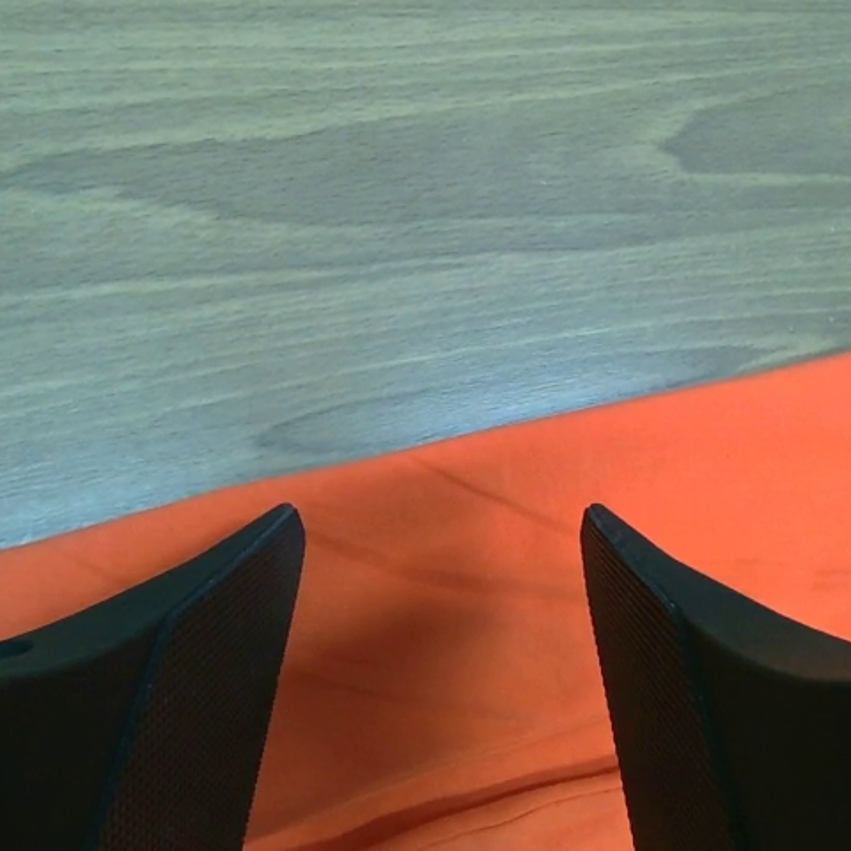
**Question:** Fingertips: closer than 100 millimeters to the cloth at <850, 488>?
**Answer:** No.

